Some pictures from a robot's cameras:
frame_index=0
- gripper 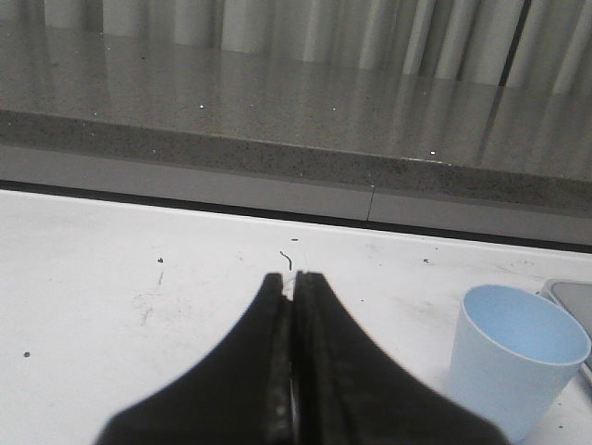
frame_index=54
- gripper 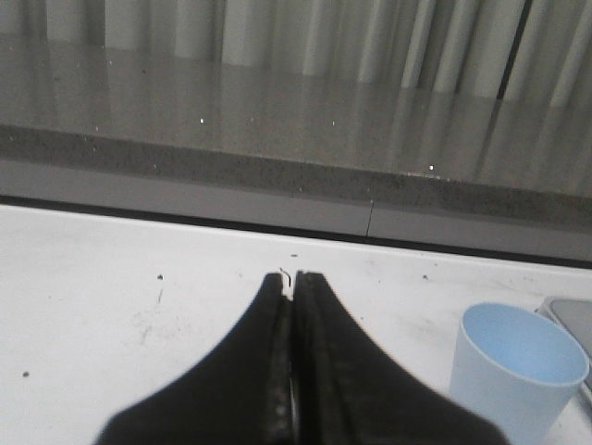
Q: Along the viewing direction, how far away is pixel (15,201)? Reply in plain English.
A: The estimated depth of pixel (15,201) from the camera is 54.3 centimeters.
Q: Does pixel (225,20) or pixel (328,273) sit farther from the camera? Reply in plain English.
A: For pixel (225,20) versus pixel (328,273), the deeper object is pixel (225,20).
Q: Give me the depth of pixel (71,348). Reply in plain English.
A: Looking through the camera, pixel (71,348) is about 34.7 centimeters away.
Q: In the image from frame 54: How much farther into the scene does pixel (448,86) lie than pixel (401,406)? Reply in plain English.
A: From the viewpoint, pixel (448,86) is farther than pixel (401,406) by approximately 105.1 centimeters.
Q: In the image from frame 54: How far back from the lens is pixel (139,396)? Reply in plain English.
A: From where the picture was taken, pixel (139,396) is about 31.4 centimeters away.
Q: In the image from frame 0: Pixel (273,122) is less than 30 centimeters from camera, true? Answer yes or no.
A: no
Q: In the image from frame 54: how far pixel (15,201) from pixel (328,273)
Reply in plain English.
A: distance from pixel (15,201) to pixel (328,273) is roughly 38.1 centimeters
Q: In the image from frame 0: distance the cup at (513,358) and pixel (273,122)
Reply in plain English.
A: The distance of the cup at (513,358) from pixel (273,122) is about 40.8 centimeters.
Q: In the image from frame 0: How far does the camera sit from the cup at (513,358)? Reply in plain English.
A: The range from the camera to the cup at (513,358) is 25.1 centimeters.
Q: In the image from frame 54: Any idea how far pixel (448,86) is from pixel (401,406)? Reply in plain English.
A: Between pixel (448,86) and pixel (401,406), the distance is 115.2 centimeters.
